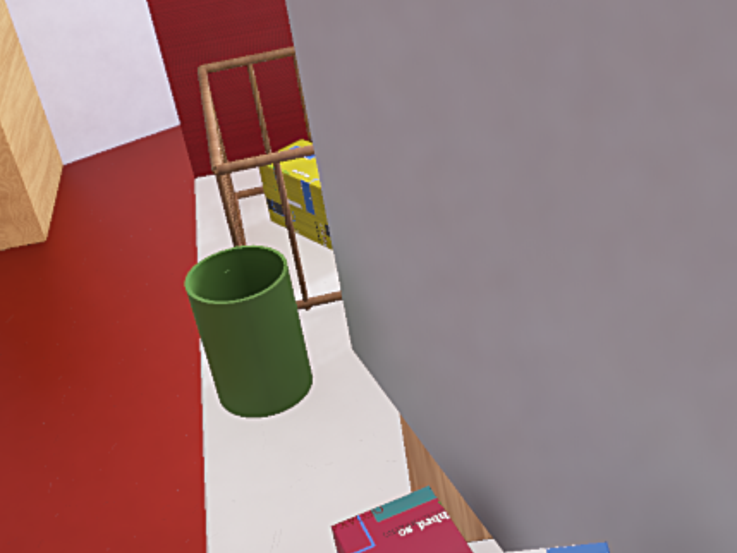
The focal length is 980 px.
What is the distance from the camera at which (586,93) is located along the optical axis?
1.164 ft

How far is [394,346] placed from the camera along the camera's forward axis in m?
0.70

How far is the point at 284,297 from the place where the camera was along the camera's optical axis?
738 mm

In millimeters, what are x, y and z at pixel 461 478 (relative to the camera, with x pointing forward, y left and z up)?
(662, -63, -138)

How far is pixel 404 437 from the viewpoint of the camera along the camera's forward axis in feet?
2.40

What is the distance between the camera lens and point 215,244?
101.3 centimetres

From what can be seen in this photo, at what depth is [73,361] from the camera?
7.345ft

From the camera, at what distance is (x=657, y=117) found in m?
0.32

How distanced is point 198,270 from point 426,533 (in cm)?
28.7

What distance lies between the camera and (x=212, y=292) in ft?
2.57

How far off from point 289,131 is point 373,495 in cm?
65.7

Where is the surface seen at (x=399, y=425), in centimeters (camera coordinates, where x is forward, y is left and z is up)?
(74.6, -2.4, -11.4)

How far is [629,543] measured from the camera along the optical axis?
1.470 ft

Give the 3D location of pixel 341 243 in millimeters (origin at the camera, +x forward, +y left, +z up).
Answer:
(747, 21, 25)
